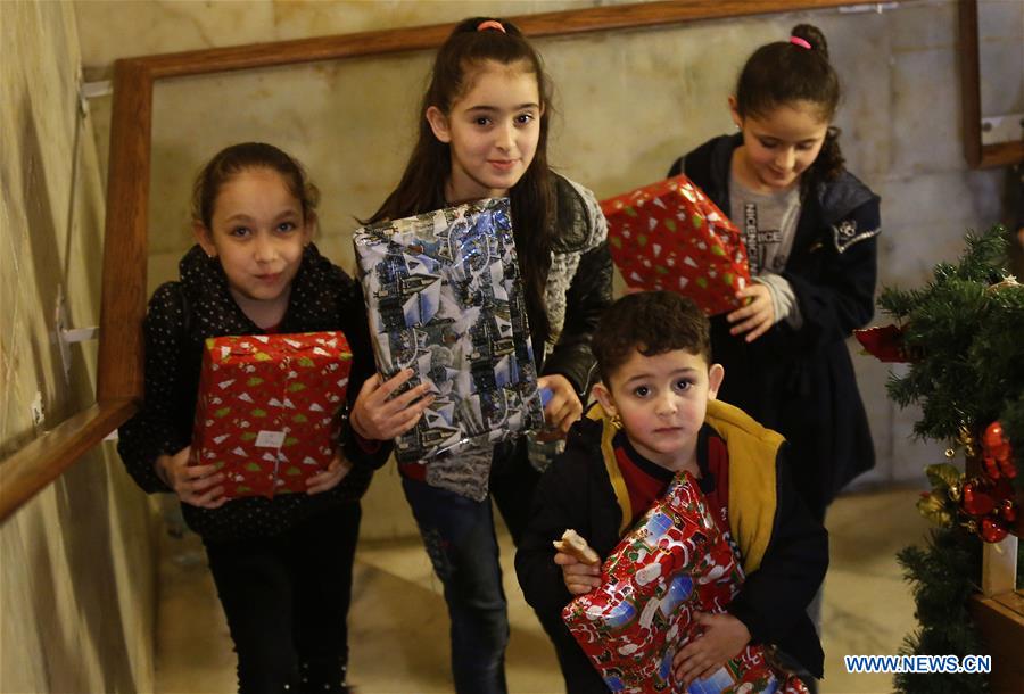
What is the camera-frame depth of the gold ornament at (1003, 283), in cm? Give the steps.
Edge pixels: (989, 286), (1020, 282)
True size across the line of sight ≈ 5.0 cm
Apparent size = √((1020 − 989)² + (286 − 282)²) = 31 px
Focal length ≈ 1230 px
Distance = focal length × true size ÷ apparent size = 1230 × 5.0 ÷ 31 = 198.4 cm
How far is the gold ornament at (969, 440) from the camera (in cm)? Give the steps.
Edge pixels: (962, 426), (974, 457)
True size across the line of sight ≈ 5.4 cm
Apparent size = √((974 − 962)² + (457 − 426)²) = 33 px
Distance = focal length × true size ÷ apparent size = 1230 × 5.4 ÷ 33 = 201.3 cm
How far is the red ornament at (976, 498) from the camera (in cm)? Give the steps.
Edge pixels: (974, 479), (974, 516)
True size across the line of sight ≈ 5.9 cm
Apparent size = 516 − 479 = 37 px
Distance = focal length × true size ÷ apparent size = 1230 × 5.9 ÷ 37 = 196.1 cm
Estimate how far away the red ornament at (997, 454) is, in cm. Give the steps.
Edge pixels: (992, 422), (1006, 479)
True size across the line of sight ≈ 8.7 cm
Apparent size = √((1006 − 992)² + (479 − 422)²) = 59 px
Distance = focal length × true size ÷ apparent size = 1230 × 8.7 ÷ 59 = 181.4 cm
